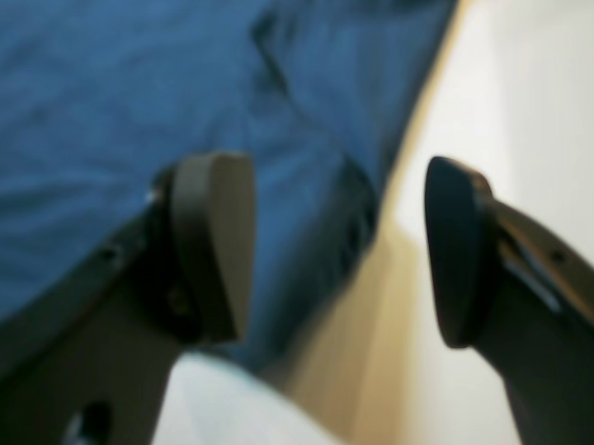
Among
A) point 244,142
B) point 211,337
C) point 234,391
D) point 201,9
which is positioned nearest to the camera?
point 211,337

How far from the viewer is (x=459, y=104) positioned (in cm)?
25.4

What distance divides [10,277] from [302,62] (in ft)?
0.709

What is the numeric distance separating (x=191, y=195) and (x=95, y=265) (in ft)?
0.066

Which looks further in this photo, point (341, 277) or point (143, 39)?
point (143, 39)

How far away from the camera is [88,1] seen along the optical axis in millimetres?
370

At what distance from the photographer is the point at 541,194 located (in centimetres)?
22.0

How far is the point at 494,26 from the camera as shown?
272mm

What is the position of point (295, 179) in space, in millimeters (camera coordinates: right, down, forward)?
(0, -24, 256)

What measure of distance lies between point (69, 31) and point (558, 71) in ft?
1.134

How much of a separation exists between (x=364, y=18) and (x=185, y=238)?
264 mm

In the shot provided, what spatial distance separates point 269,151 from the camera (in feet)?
0.881

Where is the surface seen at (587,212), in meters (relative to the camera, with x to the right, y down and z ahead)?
(0.144, -0.005, 0.210)

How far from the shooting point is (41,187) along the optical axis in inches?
11.73

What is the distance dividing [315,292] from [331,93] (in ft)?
0.413

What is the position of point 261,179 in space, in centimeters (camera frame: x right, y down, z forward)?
(-2.0, -2.5, 26.1)

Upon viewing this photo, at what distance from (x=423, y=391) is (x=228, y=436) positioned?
0.296 ft

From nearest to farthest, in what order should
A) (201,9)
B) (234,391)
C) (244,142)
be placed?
(234,391) → (244,142) → (201,9)

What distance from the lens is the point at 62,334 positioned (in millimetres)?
65

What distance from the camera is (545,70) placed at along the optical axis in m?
0.250

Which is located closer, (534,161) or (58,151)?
(534,161)

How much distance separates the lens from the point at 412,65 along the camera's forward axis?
27.2 centimetres

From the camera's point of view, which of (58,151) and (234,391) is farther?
(58,151)
